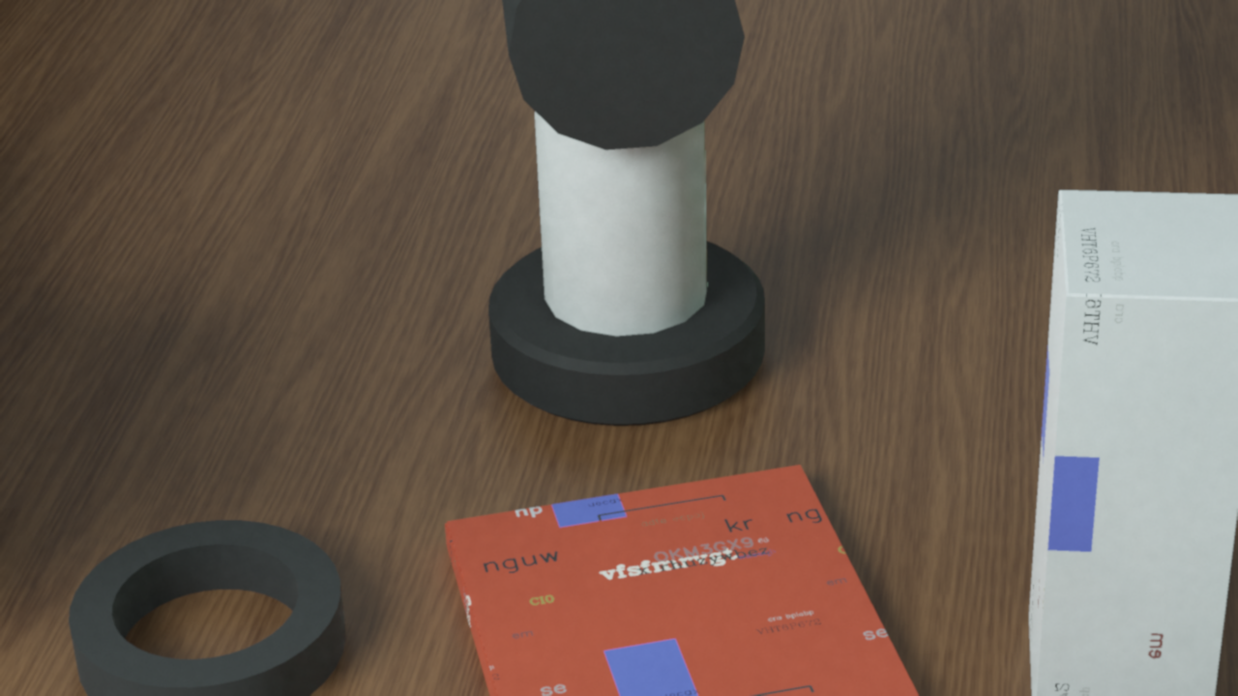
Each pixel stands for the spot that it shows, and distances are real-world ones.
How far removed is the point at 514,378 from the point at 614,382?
5.7 cm

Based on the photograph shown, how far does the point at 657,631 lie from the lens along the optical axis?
102.5cm

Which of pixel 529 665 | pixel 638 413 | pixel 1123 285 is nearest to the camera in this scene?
pixel 1123 285

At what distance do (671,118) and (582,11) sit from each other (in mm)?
65

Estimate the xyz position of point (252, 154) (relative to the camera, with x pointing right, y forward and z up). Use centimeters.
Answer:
(-20.5, 141.6, 10.9)

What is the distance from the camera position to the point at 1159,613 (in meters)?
0.943

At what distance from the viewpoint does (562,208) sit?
45.42 inches

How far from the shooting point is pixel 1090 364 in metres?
0.888

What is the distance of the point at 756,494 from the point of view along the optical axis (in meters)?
1.103

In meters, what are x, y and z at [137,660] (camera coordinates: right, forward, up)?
(-0.191, 1.003, -0.124)

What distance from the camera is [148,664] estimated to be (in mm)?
1000

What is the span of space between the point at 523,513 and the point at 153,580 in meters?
0.160

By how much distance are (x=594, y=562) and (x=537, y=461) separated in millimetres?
99

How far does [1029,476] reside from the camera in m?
1.131

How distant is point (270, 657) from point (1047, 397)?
12.66 inches

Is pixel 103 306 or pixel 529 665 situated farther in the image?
pixel 103 306

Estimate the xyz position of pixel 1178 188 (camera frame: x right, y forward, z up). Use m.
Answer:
(0.299, 1.350, 0.086)

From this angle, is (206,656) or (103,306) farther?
(103,306)

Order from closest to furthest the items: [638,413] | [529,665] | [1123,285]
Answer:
[1123,285]
[529,665]
[638,413]

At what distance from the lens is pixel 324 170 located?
4.583 feet

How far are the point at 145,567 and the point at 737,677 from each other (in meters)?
0.254

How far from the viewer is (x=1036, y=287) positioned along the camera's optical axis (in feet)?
4.160
